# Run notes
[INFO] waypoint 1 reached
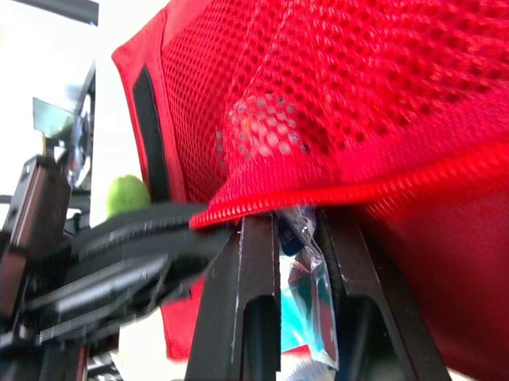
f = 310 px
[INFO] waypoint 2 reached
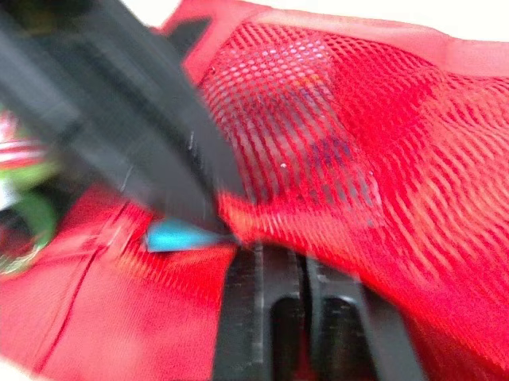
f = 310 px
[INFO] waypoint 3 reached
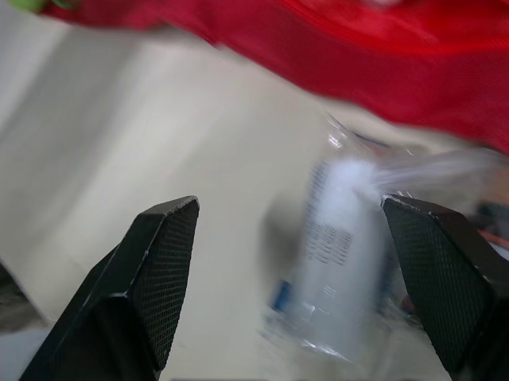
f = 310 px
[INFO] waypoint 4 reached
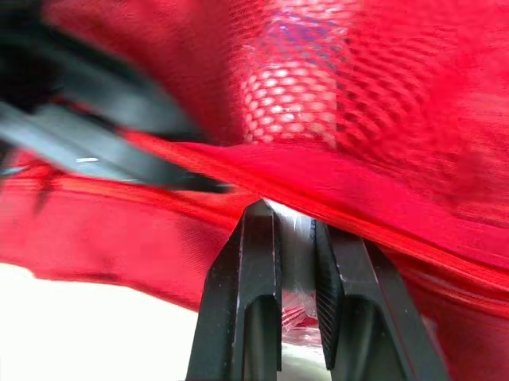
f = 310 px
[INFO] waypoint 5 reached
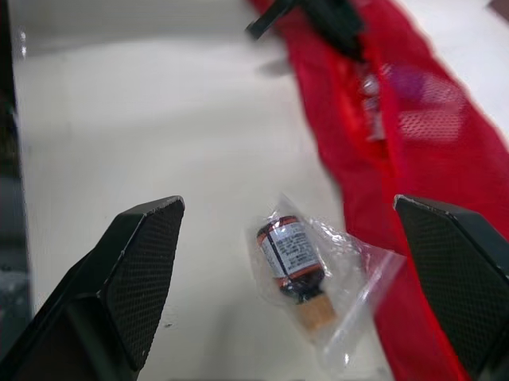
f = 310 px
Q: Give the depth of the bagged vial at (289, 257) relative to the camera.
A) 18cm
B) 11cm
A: A
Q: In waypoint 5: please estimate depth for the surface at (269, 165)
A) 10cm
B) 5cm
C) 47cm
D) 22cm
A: D
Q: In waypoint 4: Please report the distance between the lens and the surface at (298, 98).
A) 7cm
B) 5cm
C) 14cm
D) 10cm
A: D
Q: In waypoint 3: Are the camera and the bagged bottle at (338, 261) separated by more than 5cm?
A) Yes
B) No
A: A
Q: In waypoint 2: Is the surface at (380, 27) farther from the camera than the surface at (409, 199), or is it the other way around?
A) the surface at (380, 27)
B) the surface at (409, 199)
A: A
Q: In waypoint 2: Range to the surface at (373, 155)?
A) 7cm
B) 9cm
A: B
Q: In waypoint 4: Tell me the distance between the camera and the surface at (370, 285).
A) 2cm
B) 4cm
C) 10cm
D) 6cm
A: D
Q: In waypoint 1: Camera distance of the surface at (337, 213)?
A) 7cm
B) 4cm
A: A
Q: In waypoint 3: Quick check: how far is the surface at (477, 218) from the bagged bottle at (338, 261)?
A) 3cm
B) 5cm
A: B
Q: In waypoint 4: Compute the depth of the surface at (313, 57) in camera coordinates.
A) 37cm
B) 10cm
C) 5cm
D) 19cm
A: B
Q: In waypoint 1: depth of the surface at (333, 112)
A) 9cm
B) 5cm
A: A
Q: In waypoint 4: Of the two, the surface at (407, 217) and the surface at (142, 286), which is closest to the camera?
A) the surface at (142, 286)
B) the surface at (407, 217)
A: B
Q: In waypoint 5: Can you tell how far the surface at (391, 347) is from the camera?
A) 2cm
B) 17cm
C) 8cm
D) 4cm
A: B
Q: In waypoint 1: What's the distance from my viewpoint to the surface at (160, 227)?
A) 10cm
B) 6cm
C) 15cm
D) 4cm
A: A
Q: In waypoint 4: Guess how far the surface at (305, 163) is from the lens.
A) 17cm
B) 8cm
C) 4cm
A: B
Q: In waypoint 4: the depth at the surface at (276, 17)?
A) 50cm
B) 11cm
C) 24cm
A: B
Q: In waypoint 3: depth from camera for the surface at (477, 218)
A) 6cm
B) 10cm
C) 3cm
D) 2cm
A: B
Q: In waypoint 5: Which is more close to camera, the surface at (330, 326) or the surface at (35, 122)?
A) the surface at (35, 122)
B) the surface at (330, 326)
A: B
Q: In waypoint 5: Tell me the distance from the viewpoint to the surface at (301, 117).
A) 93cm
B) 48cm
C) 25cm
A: C
